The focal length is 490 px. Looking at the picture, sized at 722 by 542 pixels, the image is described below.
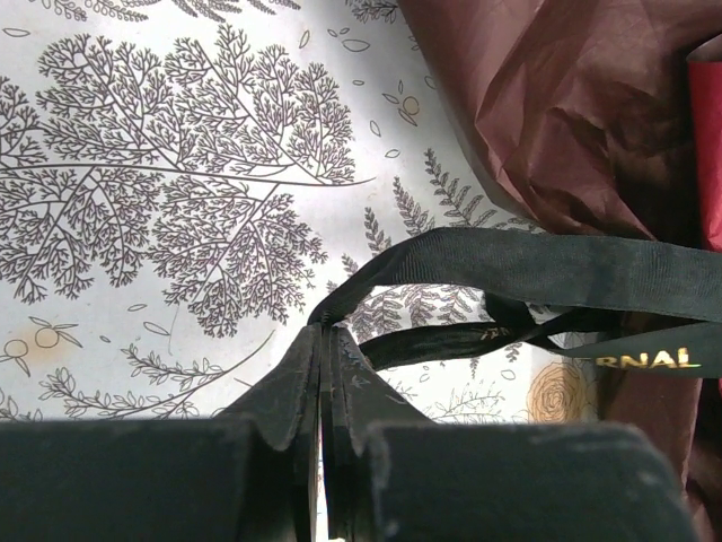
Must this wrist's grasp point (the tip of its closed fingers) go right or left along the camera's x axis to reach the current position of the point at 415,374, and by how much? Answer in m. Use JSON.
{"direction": "right", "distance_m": 0.033}

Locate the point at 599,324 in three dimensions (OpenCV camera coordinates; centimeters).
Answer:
(10.3, 2.3, 21.4)

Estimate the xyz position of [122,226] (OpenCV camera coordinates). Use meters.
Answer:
(-0.079, -0.015, 0.155)

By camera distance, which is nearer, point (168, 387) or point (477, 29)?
point (477, 29)

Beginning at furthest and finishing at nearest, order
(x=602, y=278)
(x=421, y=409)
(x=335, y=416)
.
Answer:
(x=421, y=409) → (x=602, y=278) → (x=335, y=416)

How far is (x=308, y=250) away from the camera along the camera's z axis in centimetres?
18.4

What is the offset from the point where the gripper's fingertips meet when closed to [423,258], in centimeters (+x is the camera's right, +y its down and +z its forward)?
(3.0, -2.4, 0.6)

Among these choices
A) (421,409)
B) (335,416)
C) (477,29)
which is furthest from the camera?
(421,409)

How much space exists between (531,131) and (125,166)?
13.5cm

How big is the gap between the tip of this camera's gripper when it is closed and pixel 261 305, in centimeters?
4.0

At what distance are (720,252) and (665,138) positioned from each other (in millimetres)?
44

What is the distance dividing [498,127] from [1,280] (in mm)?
163

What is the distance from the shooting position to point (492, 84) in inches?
5.88

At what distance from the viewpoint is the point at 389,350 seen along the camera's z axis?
18.7cm

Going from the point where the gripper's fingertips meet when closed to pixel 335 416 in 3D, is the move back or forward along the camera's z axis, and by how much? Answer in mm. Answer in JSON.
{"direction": "back", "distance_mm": 71}

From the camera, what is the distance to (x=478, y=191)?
21.6 centimetres

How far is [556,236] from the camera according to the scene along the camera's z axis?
6.39 inches

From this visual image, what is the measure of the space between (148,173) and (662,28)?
0.569ft

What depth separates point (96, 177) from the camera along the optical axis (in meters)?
0.151

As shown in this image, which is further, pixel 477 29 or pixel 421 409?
pixel 421 409

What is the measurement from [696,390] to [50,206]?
0.251m

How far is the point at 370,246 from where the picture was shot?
0.639 feet

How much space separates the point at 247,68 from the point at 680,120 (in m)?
0.154

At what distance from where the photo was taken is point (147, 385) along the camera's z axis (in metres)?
0.162

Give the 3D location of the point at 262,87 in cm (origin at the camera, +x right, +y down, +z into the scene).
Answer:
(-3.5, -6.6, 17.2)

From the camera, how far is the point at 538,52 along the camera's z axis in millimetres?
150
